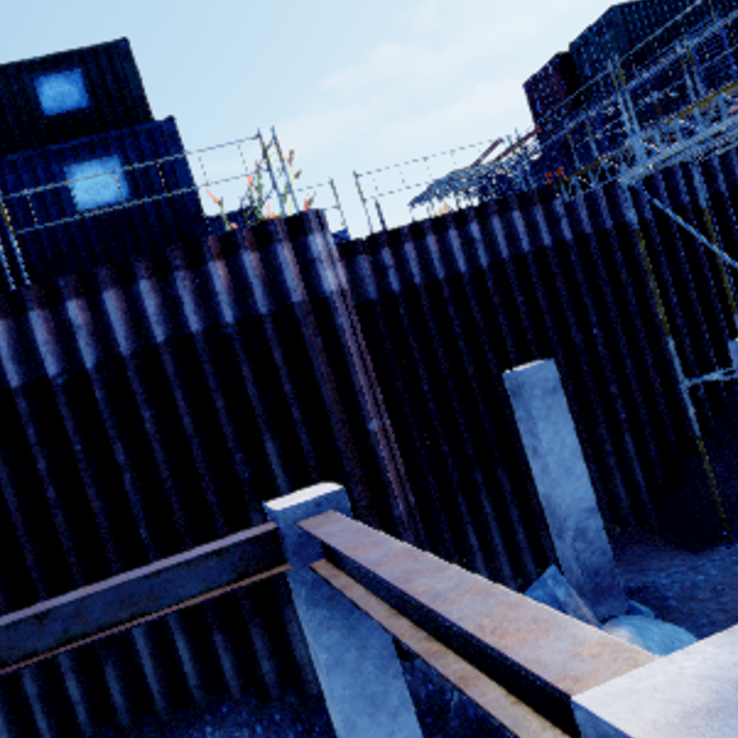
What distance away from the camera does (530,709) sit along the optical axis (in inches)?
121

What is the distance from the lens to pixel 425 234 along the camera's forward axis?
53.1 feet

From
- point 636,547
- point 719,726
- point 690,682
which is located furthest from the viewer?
point 636,547

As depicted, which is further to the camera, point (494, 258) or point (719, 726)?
point (494, 258)

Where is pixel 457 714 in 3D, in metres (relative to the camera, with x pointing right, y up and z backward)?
(1.05, -4.24, -9.58)

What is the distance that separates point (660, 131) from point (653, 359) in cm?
520

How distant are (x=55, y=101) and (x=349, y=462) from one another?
9.65 metres

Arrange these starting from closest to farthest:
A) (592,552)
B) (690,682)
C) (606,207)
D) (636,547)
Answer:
(690,682), (592,552), (636,547), (606,207)

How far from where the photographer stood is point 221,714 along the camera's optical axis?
34.0 ft

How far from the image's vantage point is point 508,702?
3.18 m

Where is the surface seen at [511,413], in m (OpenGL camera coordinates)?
(2.88, -0.93, -16.56)

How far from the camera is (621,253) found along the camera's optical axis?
17.6m

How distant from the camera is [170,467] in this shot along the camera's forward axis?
10571 millimetres

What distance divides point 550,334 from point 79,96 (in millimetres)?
10688

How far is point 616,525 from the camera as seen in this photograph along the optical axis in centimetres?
1708

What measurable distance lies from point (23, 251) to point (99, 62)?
511 cm

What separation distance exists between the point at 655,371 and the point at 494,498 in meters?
4.65

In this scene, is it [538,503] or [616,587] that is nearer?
[616,587]

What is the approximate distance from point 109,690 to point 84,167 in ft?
27.0

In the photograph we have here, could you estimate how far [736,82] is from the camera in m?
12.2

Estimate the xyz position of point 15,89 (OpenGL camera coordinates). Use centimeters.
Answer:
(-690, 543, -1493)

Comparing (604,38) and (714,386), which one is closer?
(714,386)

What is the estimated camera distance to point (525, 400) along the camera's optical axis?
1264cm
